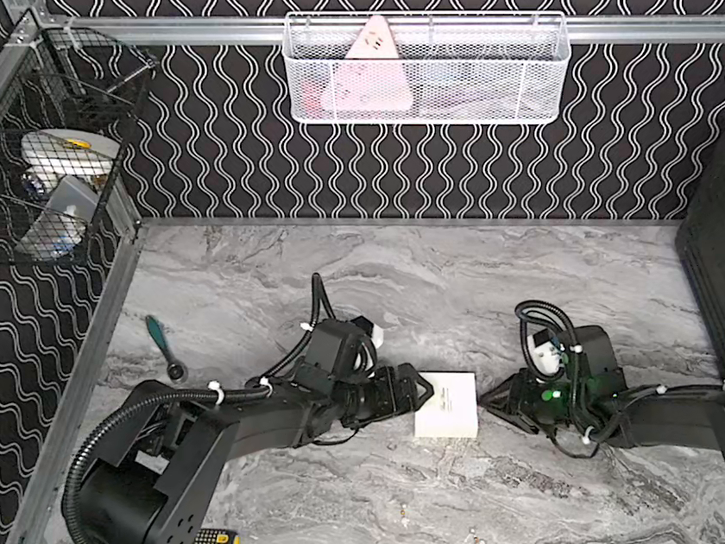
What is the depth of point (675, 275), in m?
1.153
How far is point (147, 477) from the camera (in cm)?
48.7
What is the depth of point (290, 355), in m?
0.781
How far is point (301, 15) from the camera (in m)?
0.961
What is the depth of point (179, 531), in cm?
49.6
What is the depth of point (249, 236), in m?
1.210
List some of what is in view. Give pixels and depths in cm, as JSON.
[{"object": "pink triangular card", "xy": [377, 76], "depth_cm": 87.8}, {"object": "green handled screwdriver", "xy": [157, 333], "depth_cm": 106.0}, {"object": "black wire mesh basket", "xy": [40, 174], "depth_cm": 83.9}]
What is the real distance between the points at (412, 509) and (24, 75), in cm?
79.1
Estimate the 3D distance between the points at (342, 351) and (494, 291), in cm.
43.1
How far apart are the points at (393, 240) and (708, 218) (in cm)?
54.2
